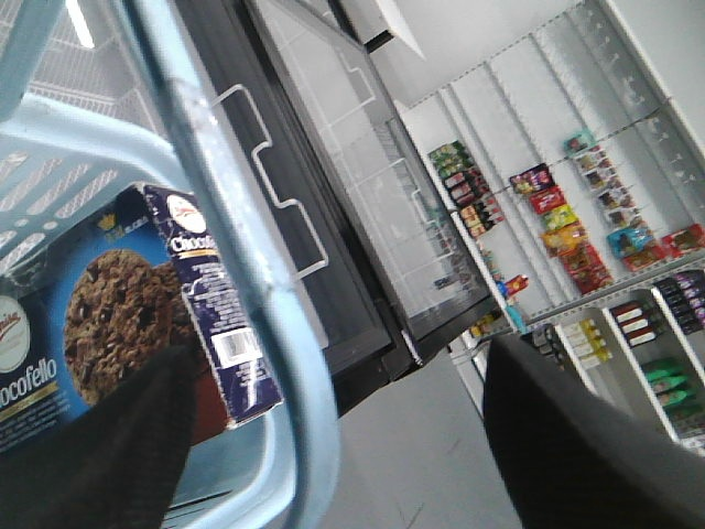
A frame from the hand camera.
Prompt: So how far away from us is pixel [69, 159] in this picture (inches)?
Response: Approx. 10.3 in.

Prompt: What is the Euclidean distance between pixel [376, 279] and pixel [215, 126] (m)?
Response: Approx. 0.782 m.

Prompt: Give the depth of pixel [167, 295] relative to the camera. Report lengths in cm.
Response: Approx. 25.0 cm.

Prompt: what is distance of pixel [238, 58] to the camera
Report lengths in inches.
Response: Approx. 36.0 in.

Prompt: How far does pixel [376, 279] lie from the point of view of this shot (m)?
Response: Approx. 0.885 m.

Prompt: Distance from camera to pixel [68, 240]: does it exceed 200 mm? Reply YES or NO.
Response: YES.

